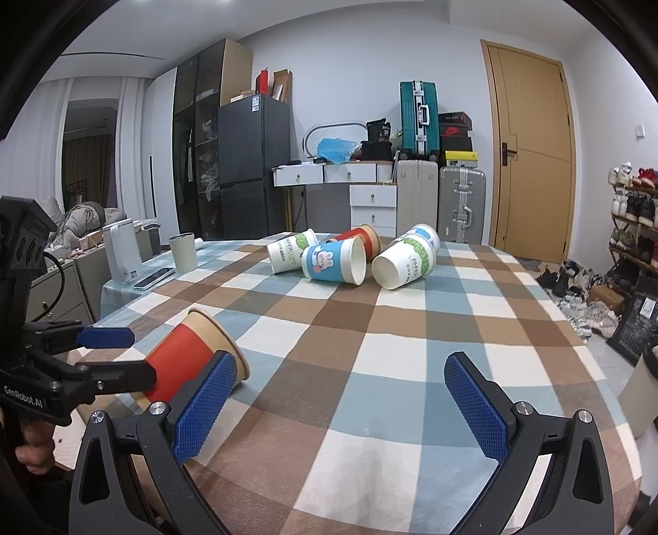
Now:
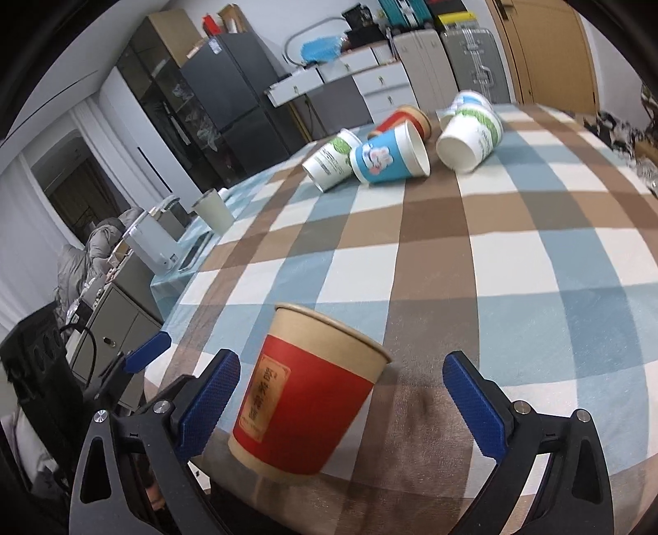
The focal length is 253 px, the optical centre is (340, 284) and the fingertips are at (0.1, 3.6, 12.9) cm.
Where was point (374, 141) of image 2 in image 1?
[326, 246]
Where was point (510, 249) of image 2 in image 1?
[395, 347]
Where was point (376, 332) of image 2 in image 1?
[267, 376]
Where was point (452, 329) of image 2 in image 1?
[322, 388]
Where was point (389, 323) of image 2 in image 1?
[277, 372]
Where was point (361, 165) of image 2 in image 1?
[308, 261]
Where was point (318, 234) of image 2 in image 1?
[255, 301]
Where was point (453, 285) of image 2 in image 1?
[336, 360]
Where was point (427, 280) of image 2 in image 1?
[318, 352]
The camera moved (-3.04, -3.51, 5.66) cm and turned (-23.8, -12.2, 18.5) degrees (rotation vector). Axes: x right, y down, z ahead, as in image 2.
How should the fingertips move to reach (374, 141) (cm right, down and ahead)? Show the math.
In image 1: (326, 246)
Lens distortion: too large to triangulate
Depth ≈ 26.7 cm
Right of the camera ≈ 4.2 cm
Down from the camera ≈ -17.1 cm
From the fingertips = (right, down, depth) − fingertips = (4.2, -17.1, 26.7) − (0.1, 3.6, 12.9) = (4.1, -20.7, 13.8) cm
If I closed now, would that point be between the fingertips? no
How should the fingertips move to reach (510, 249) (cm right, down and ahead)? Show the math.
In image 1: (395, 347)
Lens distortion: too large to triangulate
Depth ≈ 16.6 cm
Right of the camera ≈ 13.6 cm
Down from the camera ≈ -2.8 cm
From the fingertips = (right, down, depth) − fingertips = (13.6, -2.8, 16.6) − (0.1, 3.6, 12.9) = (13.5, -6.4, 3.7) cm
If I closed now, would that point be between the fingertips? no
